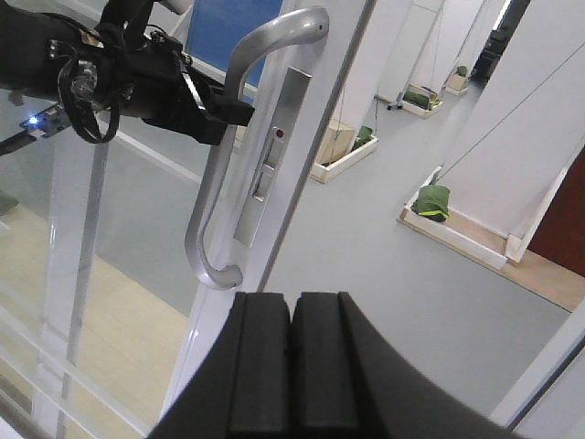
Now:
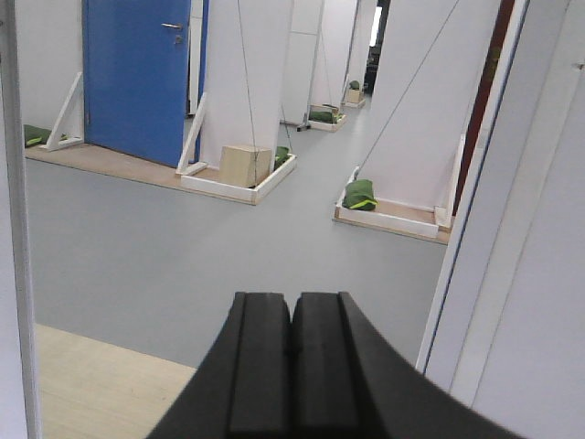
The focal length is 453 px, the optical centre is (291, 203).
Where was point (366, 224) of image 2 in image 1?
[430, 234]
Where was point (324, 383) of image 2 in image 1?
on the gripper
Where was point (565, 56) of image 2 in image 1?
out of view
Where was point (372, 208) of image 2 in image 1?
[442, 220]
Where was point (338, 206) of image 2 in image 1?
[407, 208]
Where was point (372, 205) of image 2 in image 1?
[443, 217]
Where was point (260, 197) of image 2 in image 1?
[330, 176]
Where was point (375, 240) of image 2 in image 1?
[434, 255]
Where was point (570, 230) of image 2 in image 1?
out of view
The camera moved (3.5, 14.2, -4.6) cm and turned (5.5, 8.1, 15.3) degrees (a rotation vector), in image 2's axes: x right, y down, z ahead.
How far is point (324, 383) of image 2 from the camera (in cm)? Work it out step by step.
Match in image 1: it moves with the camera, so can't triangulate
Estimated depth ≈ 8.2 cm
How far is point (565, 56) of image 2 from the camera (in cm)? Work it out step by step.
Match in image 1: out of view, so can't triangulate
Estimated depth ≈ 43.1 cm
